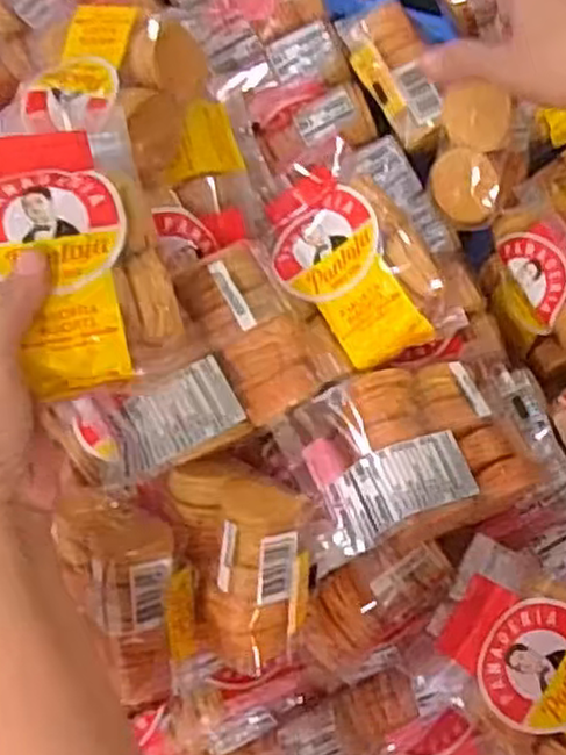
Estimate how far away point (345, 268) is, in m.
0.46
